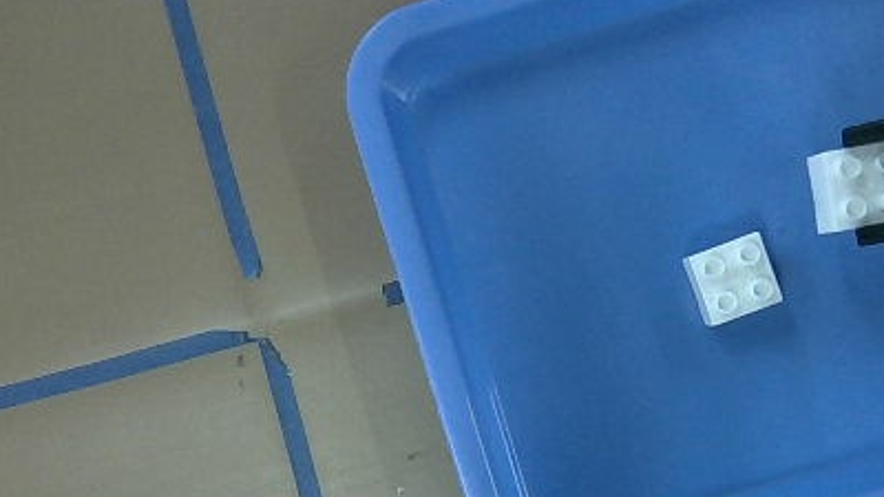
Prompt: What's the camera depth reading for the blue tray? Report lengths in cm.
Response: Looking through the camera, the blue tray is about 45.8 cm away.

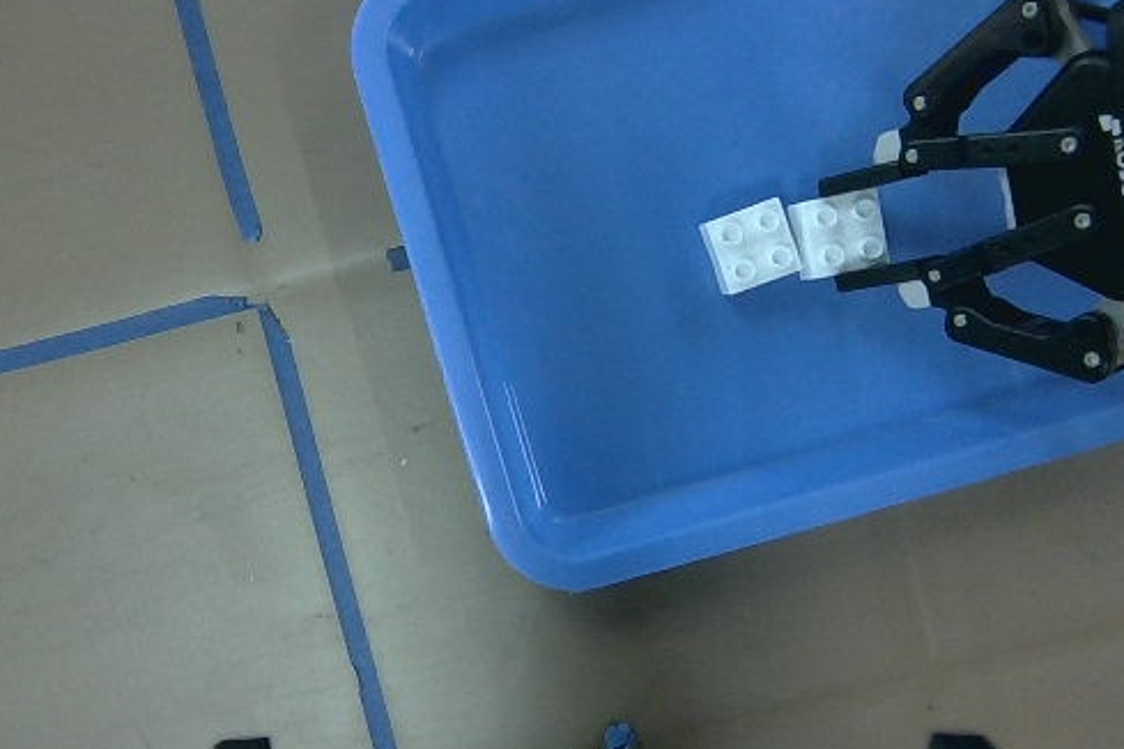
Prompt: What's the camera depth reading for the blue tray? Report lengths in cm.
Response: Looking through the camera, the blue tray is about 45.8 cm away.

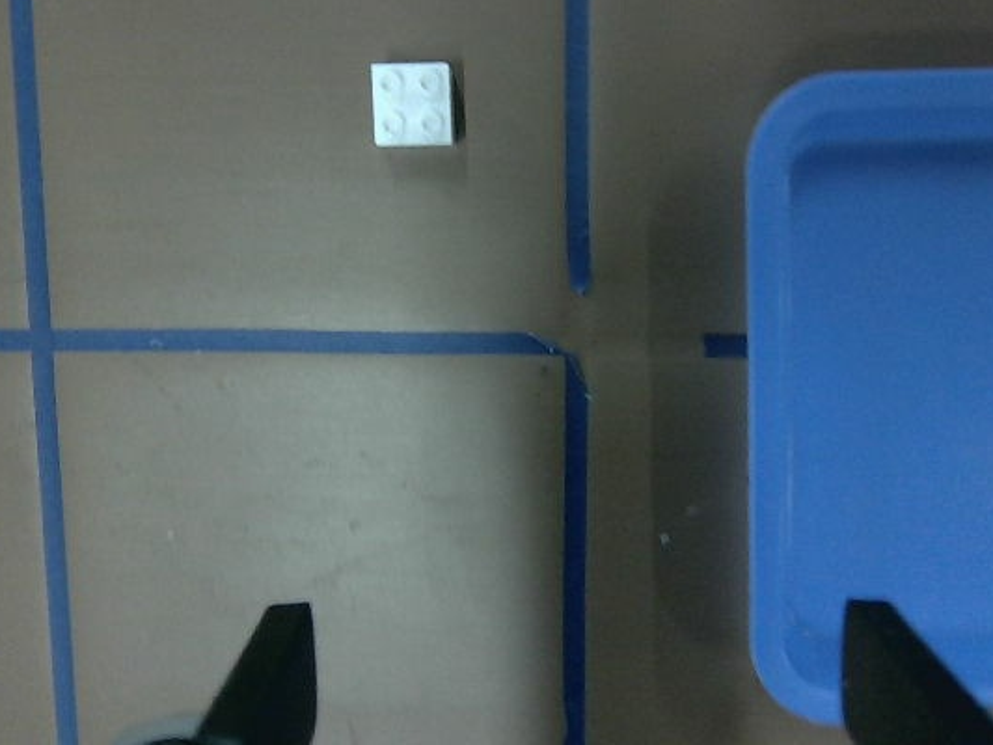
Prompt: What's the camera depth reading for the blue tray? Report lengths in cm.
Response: Looking through the camera, the blue tray is about 37.2 cm away.

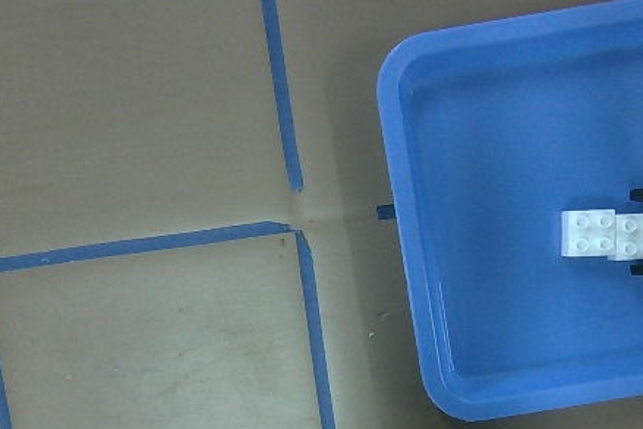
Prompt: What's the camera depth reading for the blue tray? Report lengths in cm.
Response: Looking through the camera, the blue tray is about 48.4 cm away.

